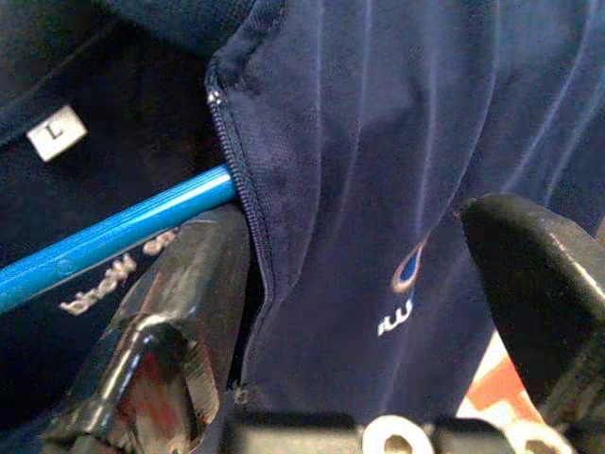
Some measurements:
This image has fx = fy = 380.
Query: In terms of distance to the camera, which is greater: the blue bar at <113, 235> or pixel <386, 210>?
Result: Pixel <386, 210> is the more distant one.
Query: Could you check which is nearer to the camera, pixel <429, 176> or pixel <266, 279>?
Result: Pixel <266, 279> is in front.
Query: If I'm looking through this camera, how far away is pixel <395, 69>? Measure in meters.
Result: I'd estimate 0.109 meters.
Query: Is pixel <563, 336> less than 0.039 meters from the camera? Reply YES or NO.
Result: NO.
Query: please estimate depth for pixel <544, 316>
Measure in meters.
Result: Pixel <544, 316> sits about 0.069 meters away.
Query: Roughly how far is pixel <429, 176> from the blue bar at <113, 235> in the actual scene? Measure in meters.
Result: It's about 0.104 meters.
